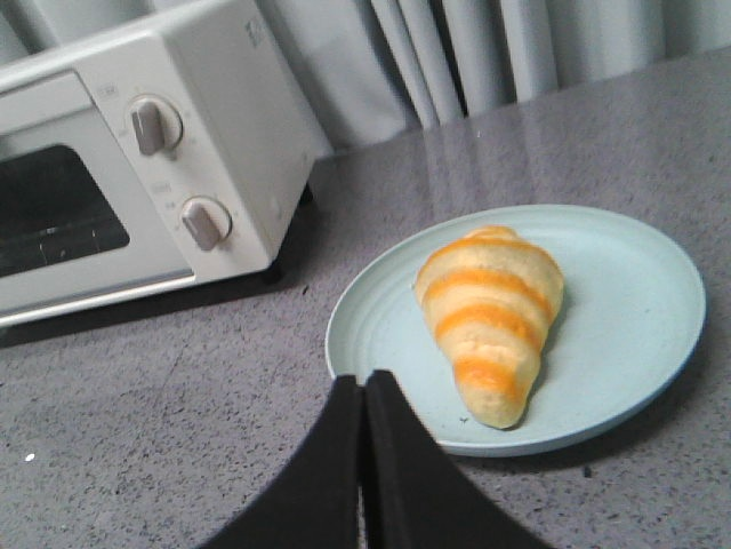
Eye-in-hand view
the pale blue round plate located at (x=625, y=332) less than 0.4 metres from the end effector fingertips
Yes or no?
yes
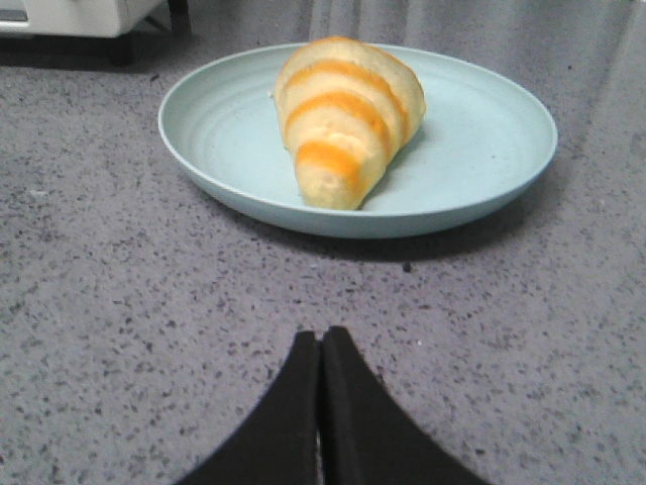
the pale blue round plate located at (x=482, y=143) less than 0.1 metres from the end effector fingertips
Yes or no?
no
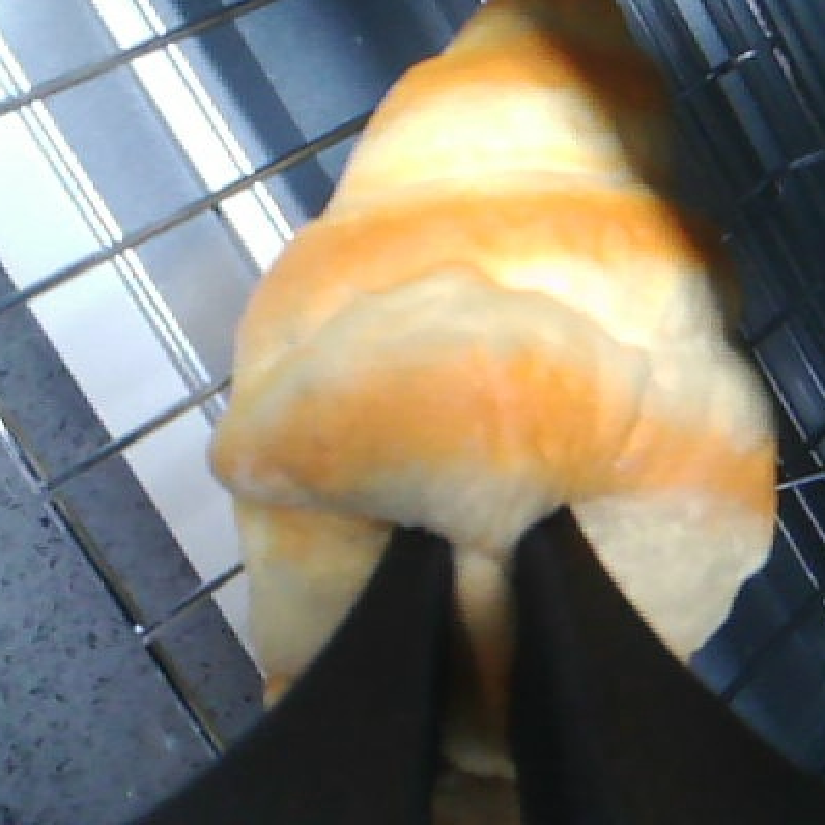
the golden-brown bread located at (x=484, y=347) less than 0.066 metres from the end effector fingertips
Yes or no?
yes
